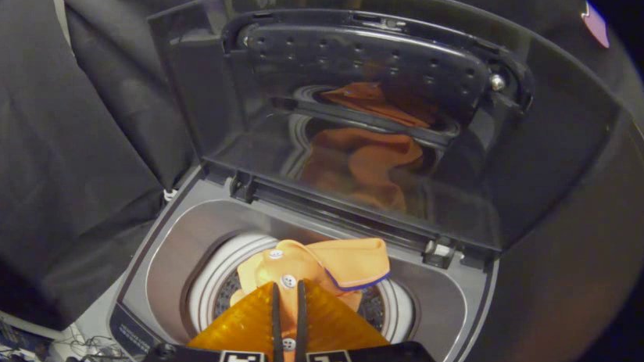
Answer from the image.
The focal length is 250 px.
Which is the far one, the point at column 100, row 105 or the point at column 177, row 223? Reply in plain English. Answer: Of the point at column 100, row 105 and the point at column 177, row 223, the camera is farther from the point at column 100, row 105.
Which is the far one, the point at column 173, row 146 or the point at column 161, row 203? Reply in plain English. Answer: Of the point at column 173, row 146 and the point at column 161, row 203, the camera is farther from the point at column 161, row 203.
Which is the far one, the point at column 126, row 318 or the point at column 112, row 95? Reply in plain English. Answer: Of the point at column 126, row 318 and the point at column 112, row 95, the camera is farther from the point at column 112, row 95.
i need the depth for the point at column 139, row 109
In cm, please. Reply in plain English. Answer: Looking through the camera, the point at column 139, row 109 is about 66.1 centimeters away.
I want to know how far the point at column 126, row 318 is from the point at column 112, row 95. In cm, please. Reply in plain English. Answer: The distance of the point at column 126, row 318 from the point at column 112, row 95 is about 81.3 centimeters.
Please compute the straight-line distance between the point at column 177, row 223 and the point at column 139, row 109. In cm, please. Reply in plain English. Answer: As the crow flies, the point at column 177, row 223 to the point at column 139, row 109 is 70.7 centimeters.
